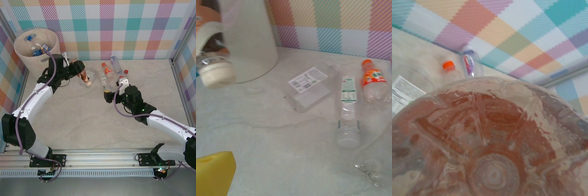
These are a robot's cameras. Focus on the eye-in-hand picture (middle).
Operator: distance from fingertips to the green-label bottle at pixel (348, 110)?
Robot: 0.239 metres away.
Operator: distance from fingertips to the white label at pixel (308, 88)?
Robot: 0.294 metres away.
